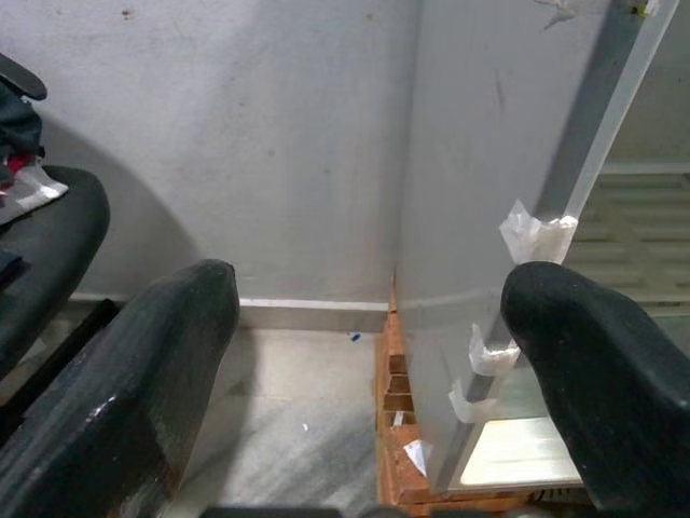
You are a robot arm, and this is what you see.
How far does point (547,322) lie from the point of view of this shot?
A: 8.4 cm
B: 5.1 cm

A

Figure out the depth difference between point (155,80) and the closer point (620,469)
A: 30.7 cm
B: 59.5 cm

B

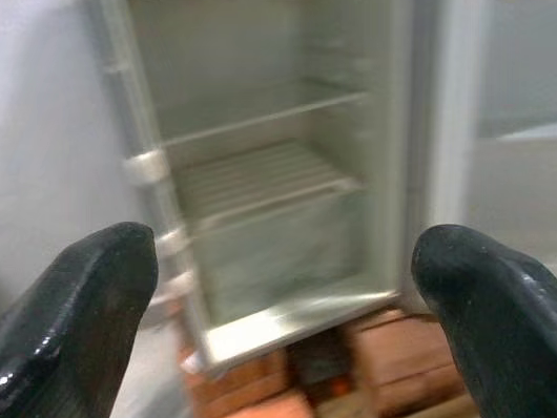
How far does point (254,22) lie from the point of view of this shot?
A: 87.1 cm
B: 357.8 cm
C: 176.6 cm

A

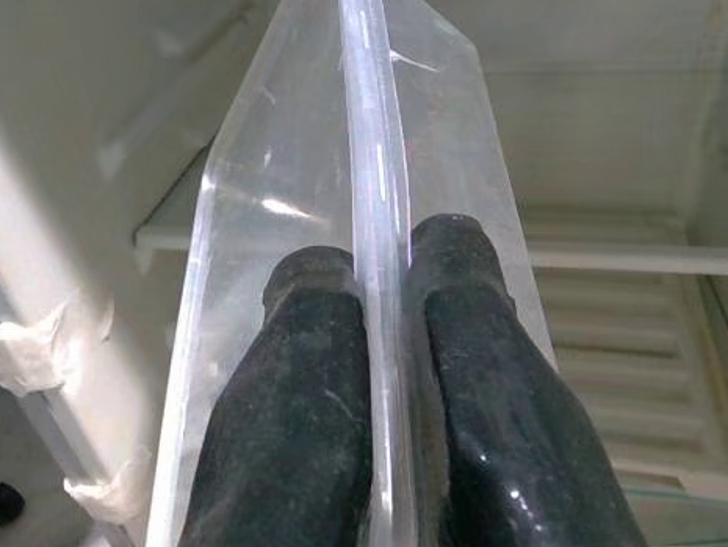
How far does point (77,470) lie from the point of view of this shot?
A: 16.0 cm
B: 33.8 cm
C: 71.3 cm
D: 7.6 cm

B

